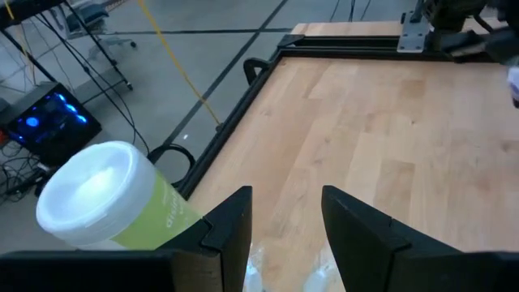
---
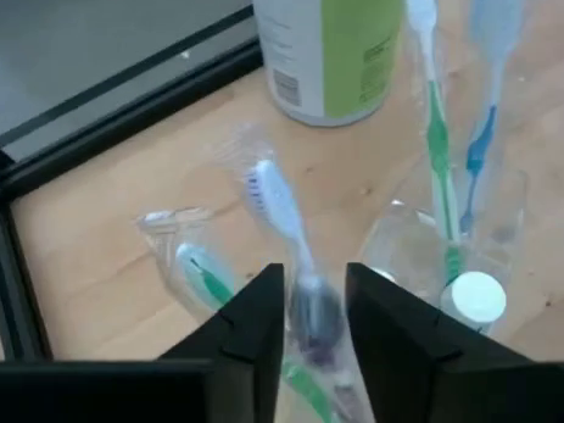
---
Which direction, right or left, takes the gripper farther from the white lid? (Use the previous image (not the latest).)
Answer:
right
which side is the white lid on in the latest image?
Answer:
right
